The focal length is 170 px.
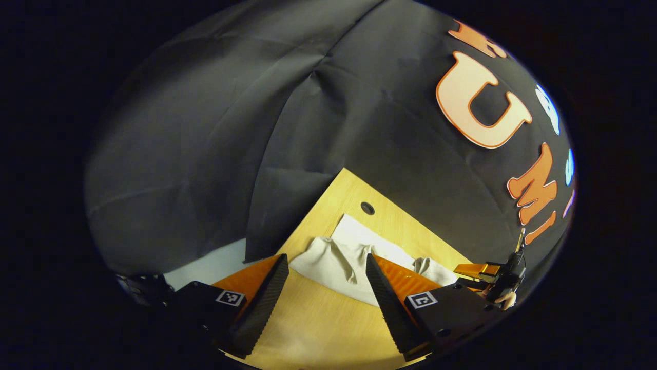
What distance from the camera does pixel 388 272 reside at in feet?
0.34

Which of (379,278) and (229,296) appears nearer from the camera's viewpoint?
(229,296)

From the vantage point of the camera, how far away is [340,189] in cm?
51.2

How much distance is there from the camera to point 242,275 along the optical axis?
0.09 meters

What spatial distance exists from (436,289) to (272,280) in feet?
0.35

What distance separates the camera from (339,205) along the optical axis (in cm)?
45.0

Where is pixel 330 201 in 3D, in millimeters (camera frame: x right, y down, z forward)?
(6, 38, 449)

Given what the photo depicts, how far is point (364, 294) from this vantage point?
24.9 cm

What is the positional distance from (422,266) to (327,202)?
0.35 metres

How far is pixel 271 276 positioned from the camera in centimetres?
9.6

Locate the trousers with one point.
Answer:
(339, 256)

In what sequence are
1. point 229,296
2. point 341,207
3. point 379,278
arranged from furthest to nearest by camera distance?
1. point 341,207
2. point 379,278
3. point 229,296

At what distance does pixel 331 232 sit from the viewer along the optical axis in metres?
0.36

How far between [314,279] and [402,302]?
8.77 inches

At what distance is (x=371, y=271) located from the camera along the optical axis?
0.12 m

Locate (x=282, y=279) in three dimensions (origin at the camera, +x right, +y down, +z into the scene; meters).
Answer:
(-0.039, 0.087, 0.116)

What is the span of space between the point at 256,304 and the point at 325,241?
0.860 feet

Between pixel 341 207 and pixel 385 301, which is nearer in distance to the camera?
pixel 385 301
